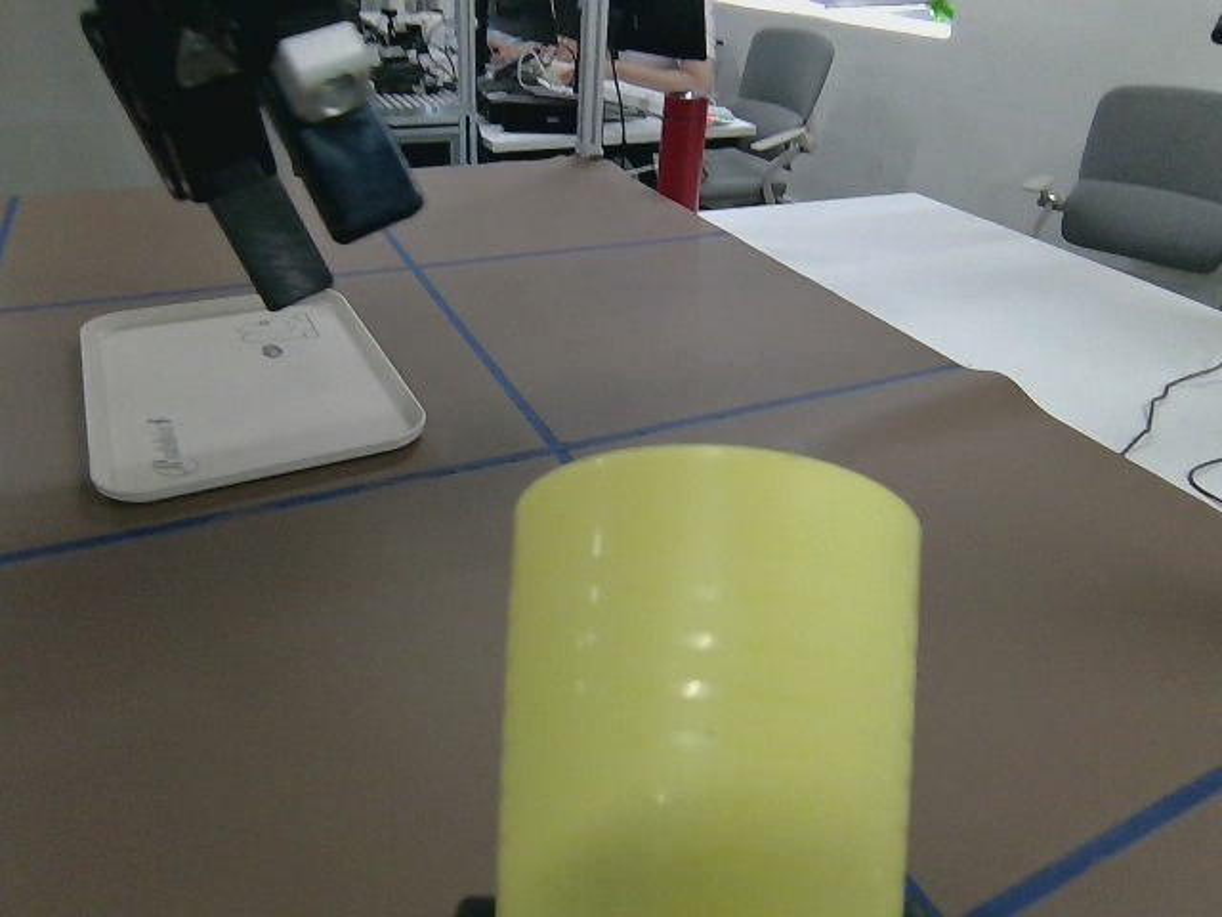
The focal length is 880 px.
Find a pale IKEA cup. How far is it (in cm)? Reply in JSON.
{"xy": [711, 677], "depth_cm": 11.5}
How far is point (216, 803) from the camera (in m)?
0.385
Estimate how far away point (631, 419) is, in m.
0.692
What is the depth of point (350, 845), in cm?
37.2
